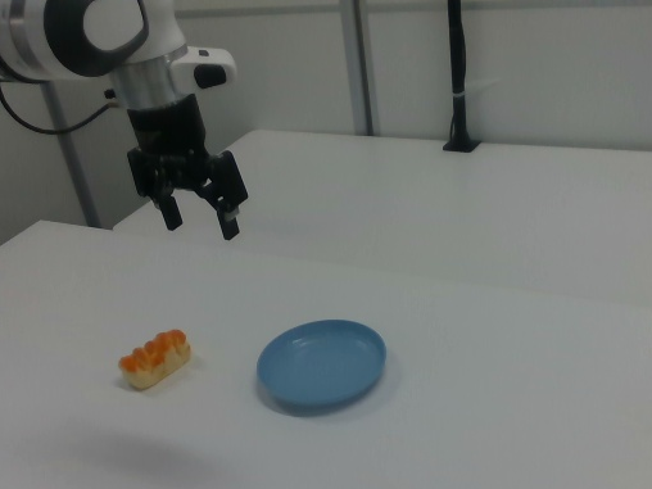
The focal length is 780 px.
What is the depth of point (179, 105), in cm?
83.5
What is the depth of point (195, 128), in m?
0.847
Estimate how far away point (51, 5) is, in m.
0.674
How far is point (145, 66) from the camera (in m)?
0.783
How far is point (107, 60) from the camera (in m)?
0.717
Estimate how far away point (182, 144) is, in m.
0.840
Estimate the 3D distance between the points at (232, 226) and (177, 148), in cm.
10.9
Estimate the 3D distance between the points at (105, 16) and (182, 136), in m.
0.163
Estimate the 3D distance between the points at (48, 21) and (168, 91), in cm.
15.1
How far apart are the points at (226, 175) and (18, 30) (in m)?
0.248
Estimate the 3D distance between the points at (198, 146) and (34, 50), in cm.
20.3
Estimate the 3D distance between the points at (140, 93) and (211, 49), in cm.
10.0
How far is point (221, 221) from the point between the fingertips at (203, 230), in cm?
5.4
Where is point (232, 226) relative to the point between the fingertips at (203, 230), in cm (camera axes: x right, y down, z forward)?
4.2, 0.0, -4.2
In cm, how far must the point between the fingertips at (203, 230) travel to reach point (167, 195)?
6.1
